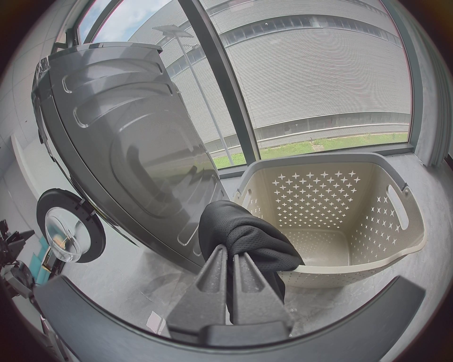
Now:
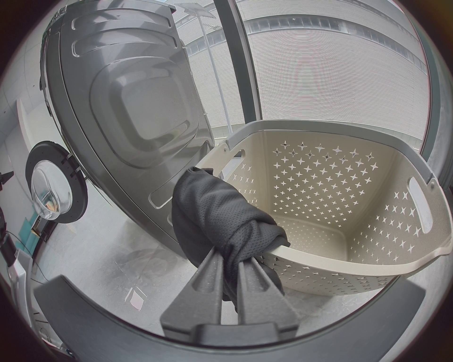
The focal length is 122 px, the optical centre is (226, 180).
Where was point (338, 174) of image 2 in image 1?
[328, 191]
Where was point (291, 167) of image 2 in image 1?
[289, 192]
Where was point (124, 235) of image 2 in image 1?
[145, 266]
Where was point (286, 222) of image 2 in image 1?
[292, 233]
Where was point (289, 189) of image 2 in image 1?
[290, 207]
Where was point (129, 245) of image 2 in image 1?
[152, 275]
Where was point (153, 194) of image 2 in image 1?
[181, 235]
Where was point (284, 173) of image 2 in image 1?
[284, 196]
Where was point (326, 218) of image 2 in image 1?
[326, 223]
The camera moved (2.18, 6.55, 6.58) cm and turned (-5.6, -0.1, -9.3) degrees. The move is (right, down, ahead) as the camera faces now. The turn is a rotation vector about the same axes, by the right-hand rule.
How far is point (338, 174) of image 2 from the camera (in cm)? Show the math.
In image 1: (328, 191)
Lens distortion: too large to triangulate
Depth by eye: about 22.5 cm
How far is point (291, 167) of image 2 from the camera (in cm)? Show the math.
In image 1: (289, 192)
Lens distortion: too large to triangulate
Depth by eye: about 28.7 cm
